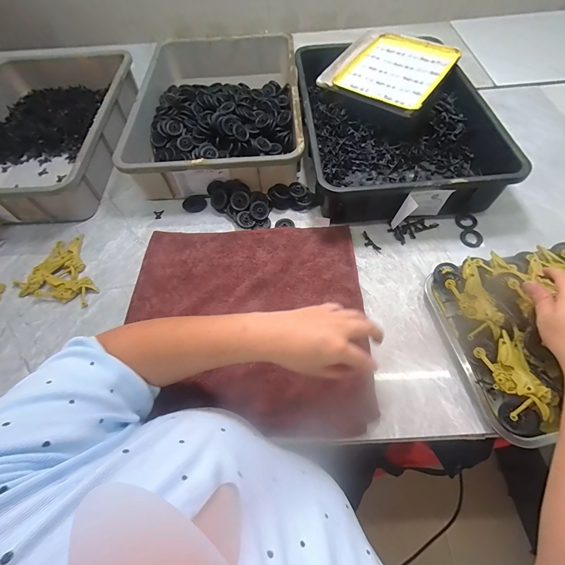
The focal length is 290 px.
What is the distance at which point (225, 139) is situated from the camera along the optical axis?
0.651 meters

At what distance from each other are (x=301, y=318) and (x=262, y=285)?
19.1 cm

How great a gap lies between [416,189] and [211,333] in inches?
16.05

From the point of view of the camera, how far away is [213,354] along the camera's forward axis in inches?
12.61

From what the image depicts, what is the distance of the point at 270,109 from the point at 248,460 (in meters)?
0.715

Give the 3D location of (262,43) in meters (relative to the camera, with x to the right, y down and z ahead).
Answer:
(-0.057, -0.682, 0.839)

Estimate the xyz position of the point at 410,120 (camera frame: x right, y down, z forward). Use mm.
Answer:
(281, -358, 648)

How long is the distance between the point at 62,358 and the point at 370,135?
708mm

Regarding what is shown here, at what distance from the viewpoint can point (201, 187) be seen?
1.987ft

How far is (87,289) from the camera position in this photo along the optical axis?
53.0 centimetres

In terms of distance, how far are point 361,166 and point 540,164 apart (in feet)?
1.253

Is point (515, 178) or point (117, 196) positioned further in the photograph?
point (117, 196)

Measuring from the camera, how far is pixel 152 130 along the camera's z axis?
0.697 metres

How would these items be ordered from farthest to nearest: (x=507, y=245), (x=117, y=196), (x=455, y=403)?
(x=117, y=196), (x=507, y=245), (x=455, y=403)

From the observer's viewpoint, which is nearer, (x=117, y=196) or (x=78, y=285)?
(x=78, y=285)

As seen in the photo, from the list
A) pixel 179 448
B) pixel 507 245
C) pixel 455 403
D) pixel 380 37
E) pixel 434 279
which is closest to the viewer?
pixel 179 448

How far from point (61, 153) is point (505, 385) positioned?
1029 mm

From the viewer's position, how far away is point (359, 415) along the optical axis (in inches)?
15.93

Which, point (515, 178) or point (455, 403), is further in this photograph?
point (515, 178)

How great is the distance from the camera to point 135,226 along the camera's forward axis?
0.614 meters

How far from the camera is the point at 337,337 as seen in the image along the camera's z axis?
313 mm

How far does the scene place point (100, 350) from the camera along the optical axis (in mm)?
317

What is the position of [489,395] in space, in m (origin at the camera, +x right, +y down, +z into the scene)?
(0.281, 0.154, 0.399)
